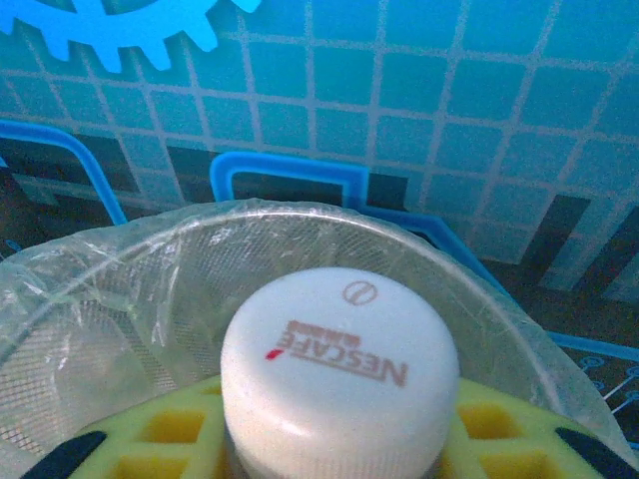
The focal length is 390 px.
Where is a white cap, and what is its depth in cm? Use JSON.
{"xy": [340, 368], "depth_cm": 5.7}
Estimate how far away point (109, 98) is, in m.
0.265
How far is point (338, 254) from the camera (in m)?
0.253
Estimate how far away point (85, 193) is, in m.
0.345
